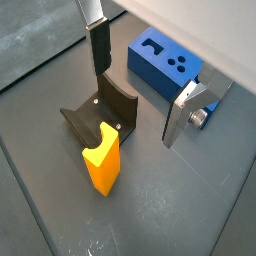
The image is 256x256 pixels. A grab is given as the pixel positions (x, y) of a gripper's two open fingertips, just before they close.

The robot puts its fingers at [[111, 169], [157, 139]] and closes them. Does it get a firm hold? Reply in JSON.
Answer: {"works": false, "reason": "finger_hits_object"}

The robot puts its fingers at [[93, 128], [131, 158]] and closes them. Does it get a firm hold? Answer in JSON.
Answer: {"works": true}

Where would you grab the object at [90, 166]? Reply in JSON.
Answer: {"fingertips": [[80, 162], [125, 151]]}

